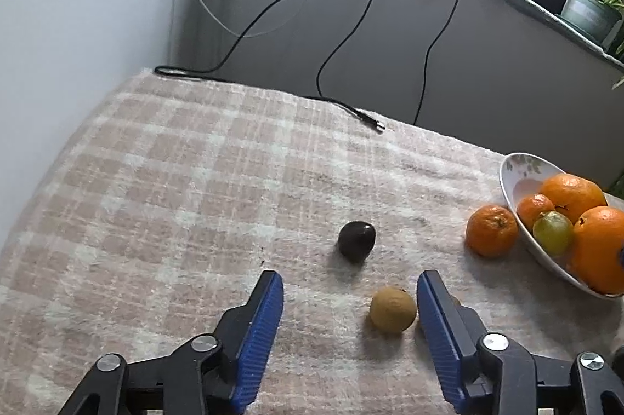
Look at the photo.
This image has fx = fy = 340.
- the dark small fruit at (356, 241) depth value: 19.6 centimetres
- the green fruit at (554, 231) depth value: 21.6 centimetres
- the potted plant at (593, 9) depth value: 53.0 centimetres
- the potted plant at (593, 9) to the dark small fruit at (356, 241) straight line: 77.6 centimetres
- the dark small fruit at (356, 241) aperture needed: 2.1 centimetres
